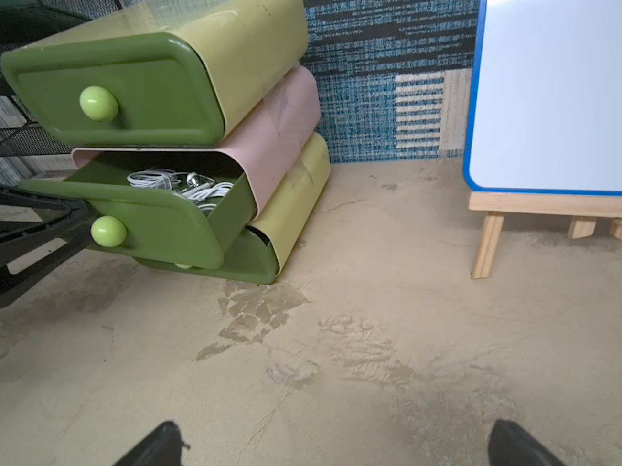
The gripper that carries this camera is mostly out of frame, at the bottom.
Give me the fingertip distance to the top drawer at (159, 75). Estimated at 10.1in.
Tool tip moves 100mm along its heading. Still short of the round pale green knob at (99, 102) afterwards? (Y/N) Y
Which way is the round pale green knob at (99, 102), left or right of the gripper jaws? It's left for the round pale green knob at (99, 102).
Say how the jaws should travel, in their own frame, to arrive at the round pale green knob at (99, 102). The fingertips will meet the round pale green knob at (99, 102) after a gripper-frame move of 7.4in left, 3.0in up and 8.2in forward.
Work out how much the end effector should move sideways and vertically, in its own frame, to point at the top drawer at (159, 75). The sideways and vertical offset from the gripper's axis to the top drawer at (159, 75) is 5.2in left and 3.7in up.
